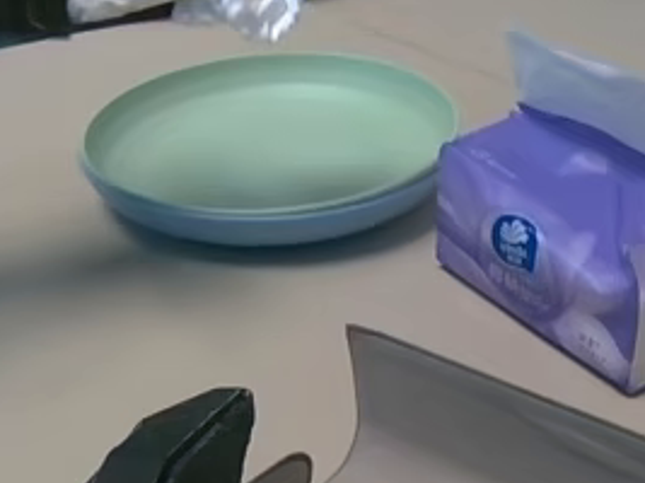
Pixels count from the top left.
Length of the straight line joining the surface at x=506, y=184 and the surface at x=300, y=27?
Answer: 41.4 cm.
Length of the straight line joining the surface at x=445, y=404 and the surface at x=310, y=189?
Answer: 21.7 cm.
Length of the straight line joining the surface at x=387, y=324 and the surface at x=438, y=476?
Answer: 10.1 cm.
